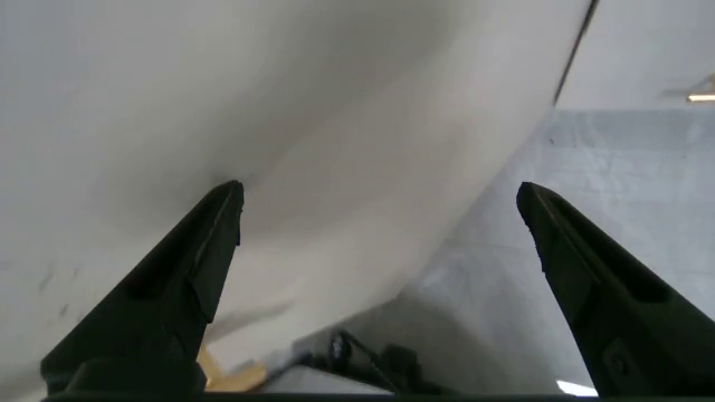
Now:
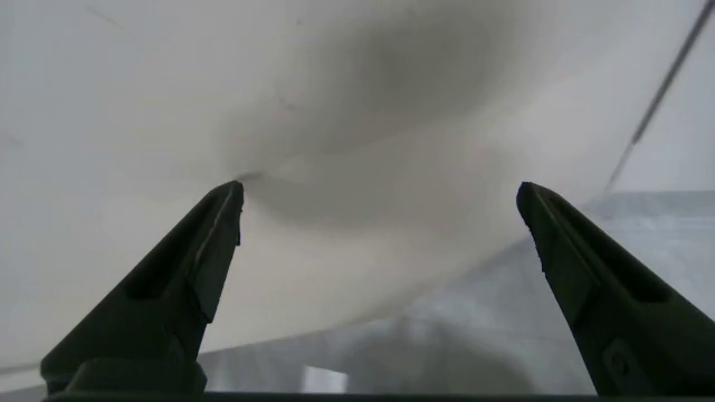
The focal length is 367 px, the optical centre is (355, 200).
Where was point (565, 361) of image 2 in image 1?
[497, 265]
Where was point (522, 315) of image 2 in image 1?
[464, 227]
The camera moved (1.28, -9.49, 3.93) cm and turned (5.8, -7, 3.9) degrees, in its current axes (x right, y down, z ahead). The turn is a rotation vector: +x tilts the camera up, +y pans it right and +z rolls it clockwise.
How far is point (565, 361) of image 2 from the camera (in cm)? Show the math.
In image 1: (497, 265)
Lens distortion: small
Without the rotation = (497, 265) rotated by (-5.8, 7, -3.9) degrees = (561, 297)
Shift in y = 297 - 361 = -64 px
Pixels from centre = 297 - 200 = 97 px
Depth = (focal length * move down - pixels from centre * move ahead) / shift = (367 * (-9.49) - 97 * 3.93) / (-64) = (-3482.83 - 381.21) / (-64) = -3864.04 / (-64) = 60.4 cm
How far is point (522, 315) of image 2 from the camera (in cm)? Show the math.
In image 1: (464, 227)
Lens distortion: small
Without the rotation = (464, 227) rotated by (-5.8, 7, -3.9) degrees = (520, 257)
Shift in y = 257 - 315 = -58 px
Pixels from centre = 257 - 200 = 57 px
Depth = (focal length * move down - pixels from centre * move ahead) / shift = (367 * (-9.49) - 57 * 3.93) / (-58) = (-3482.83 - 224.01) / (-58) = -3706.84 / (-58) = 63.9 cm
